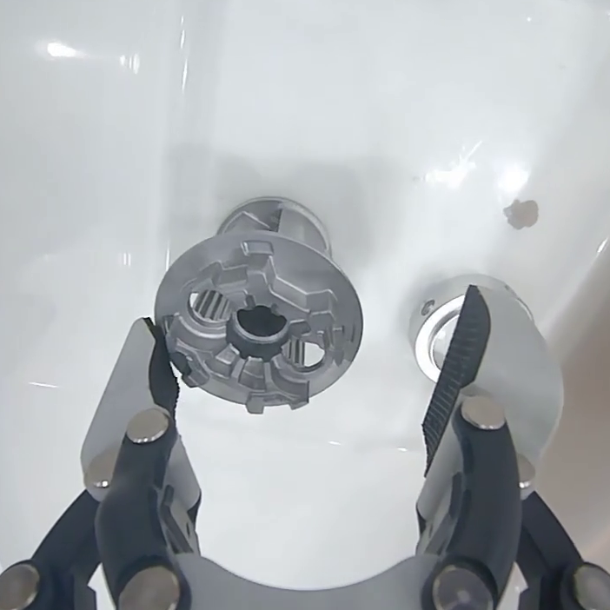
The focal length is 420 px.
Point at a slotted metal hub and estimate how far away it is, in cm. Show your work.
Position in the image: (259, 317)
Edges: (217, 232), (303, 404)
Size in the image = √((303 − 217)² + (404 − 232)²) = 192 px
Real size ≈ 5.5 cm
Distance from the camera = focal length × real size / size in the image = 420 × 5.5 / 192 = 12.0 cm
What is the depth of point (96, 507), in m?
0.082
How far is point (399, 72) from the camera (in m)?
0.139
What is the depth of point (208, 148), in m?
0.150
